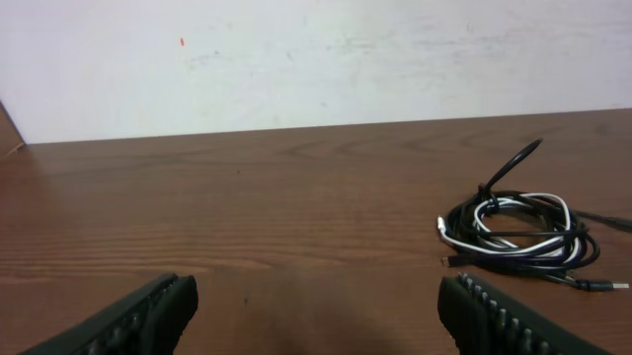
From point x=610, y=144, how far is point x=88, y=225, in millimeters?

759 mm

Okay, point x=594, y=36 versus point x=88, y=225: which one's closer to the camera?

Point x=88, y=225

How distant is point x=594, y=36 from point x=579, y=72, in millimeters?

58 mm

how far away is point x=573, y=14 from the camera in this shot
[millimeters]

520 mm

